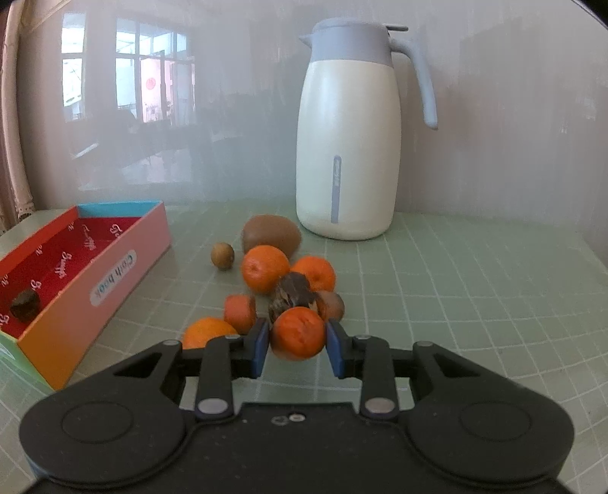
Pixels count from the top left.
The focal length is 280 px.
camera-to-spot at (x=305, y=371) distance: 179 millimetres
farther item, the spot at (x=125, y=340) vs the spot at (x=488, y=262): the spot at (x=488, y=262)
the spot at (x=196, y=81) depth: 368 millimetres
